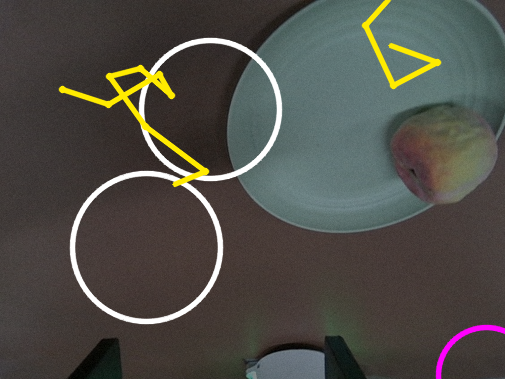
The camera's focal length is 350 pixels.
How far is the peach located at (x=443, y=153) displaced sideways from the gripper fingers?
Looks like 16.0 cm to the right.

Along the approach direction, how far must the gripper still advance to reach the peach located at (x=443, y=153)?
About 10.3 cm.

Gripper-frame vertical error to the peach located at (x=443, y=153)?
9.5 cm up relative to the gripper axis.

